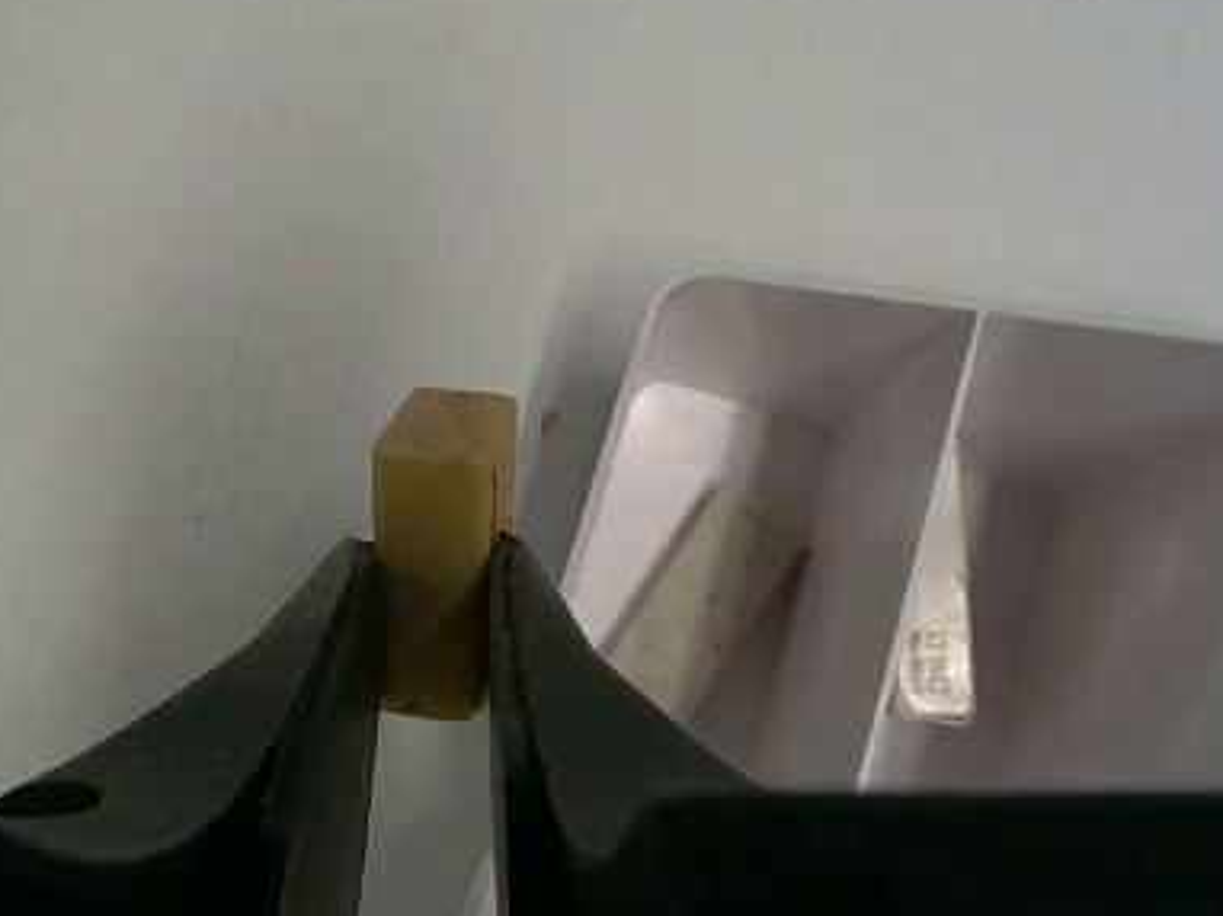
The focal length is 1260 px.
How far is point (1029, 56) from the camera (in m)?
0.292
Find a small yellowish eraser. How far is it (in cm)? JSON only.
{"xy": [443, 478], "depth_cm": 13.2}
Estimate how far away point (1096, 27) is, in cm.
29.2
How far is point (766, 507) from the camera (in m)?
0.267
